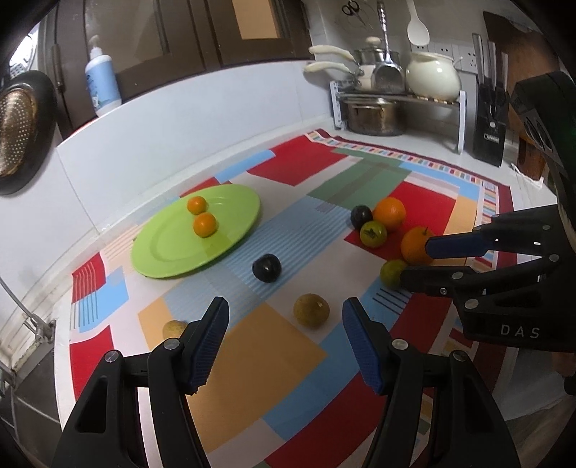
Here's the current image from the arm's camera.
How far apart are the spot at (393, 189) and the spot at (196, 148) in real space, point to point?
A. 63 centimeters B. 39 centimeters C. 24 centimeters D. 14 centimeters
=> B.
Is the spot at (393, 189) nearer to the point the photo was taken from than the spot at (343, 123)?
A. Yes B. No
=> A.
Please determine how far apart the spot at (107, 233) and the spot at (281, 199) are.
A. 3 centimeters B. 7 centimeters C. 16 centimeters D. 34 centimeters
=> D.
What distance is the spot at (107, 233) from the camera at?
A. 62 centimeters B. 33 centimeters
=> B.
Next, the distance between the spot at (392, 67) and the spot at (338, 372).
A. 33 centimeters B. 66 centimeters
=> B.
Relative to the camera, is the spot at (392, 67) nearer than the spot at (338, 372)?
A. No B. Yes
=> A.
